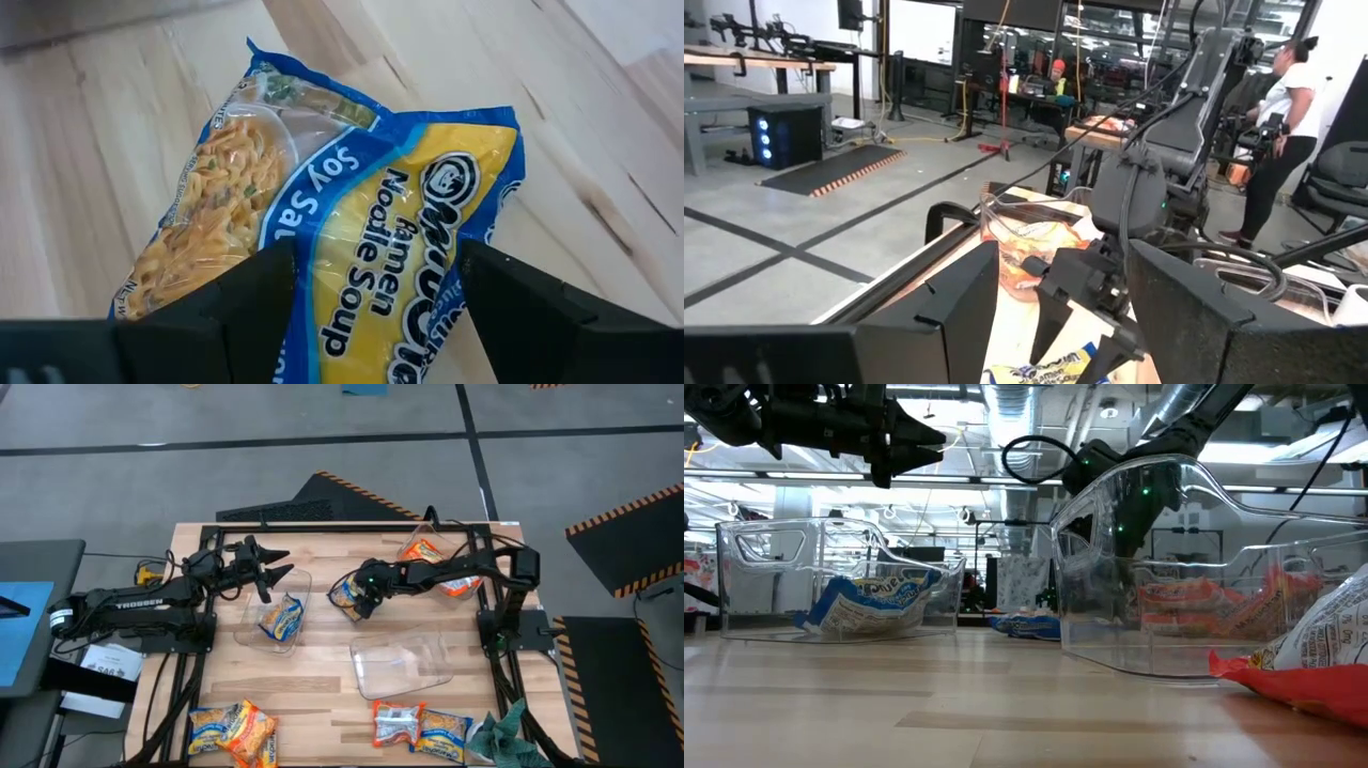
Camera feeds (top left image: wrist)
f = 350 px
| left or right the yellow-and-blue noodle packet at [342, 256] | Left |
